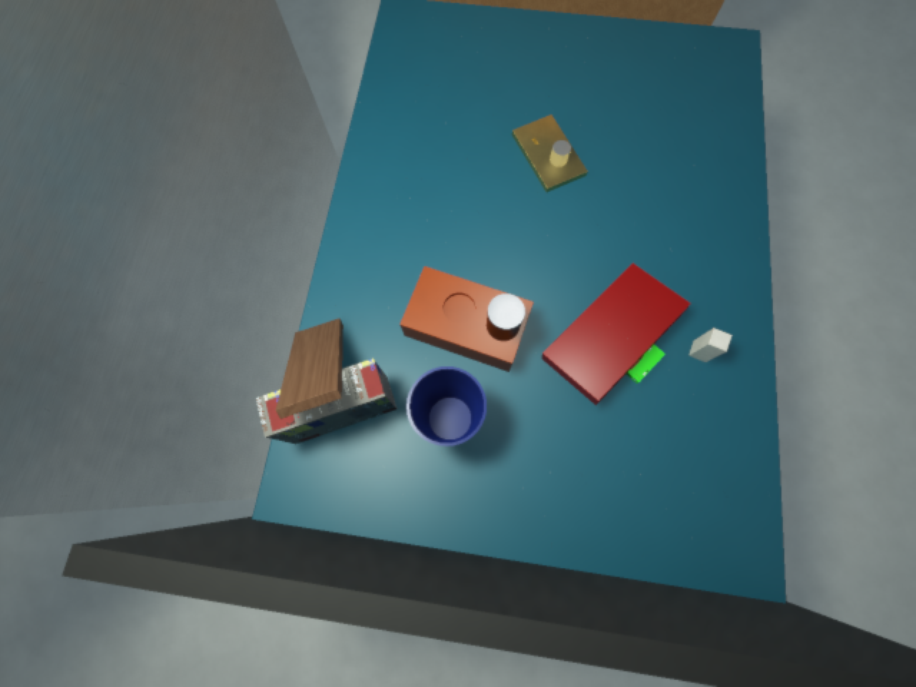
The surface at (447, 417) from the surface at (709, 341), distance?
about 33 cm
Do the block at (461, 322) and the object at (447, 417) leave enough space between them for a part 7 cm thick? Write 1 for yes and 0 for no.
0
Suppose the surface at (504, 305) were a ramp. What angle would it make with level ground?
about 0°
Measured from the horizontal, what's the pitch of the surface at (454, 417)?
about 0°
